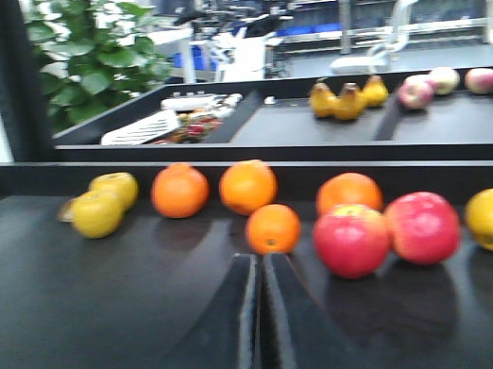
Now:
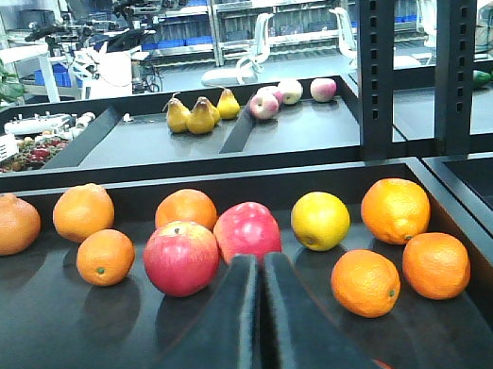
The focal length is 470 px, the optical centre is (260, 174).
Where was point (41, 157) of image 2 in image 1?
[197, 132]
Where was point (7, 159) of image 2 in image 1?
[169, 132]
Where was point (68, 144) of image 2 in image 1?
[221, 122]
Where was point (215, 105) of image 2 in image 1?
[362, 91]
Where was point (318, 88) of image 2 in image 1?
[478, 78]
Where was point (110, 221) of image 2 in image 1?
[273, 196]
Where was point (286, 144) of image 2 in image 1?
[445, 136]
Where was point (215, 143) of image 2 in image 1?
[362, 131]
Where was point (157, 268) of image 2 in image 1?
[329, 247]
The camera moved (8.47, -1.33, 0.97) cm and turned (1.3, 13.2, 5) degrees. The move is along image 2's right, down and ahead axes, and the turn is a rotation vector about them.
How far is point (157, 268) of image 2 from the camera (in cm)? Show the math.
Match in image 1: (329, 247)
Lens distortion: small
Without the rotation = (329, 247) rotated by (-1.3, -13.2, -5) degrees = (227, 256)
Shift in x = 227 - 157 = 70 px
Pixels from centre = 227 - 260 = -33 px
Depth = (focal length * move right - pixels from centre * move ahead) / shift = (470 * 8.47 - (-33) * 0.97) / 70 = (3980.9 - (-32.01)) / 70 = 4012.91 / 70 = 57.3 cm
